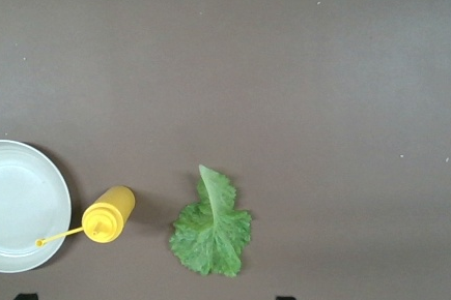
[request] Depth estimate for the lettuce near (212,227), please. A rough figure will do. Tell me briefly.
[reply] The camera sees the lettuce near (212,227) at a depth of 58 centimetres.
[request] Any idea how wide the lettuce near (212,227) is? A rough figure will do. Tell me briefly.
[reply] The lettuce near (212,227) measures 11 centimetres across.
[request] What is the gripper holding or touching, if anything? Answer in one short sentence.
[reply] The gripper does not appear to be holding or touching anything.
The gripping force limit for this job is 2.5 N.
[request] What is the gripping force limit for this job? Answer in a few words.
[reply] 2.5 N
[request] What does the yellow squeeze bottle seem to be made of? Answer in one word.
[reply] Plastic
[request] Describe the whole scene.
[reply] A green leaf that looks like lettuce lies on a plain brownish-grey surface, with a yellow squeeze bottle to its left. Part of a pale round dish shows at the left edge, and the right side of the surface is mostly empty.
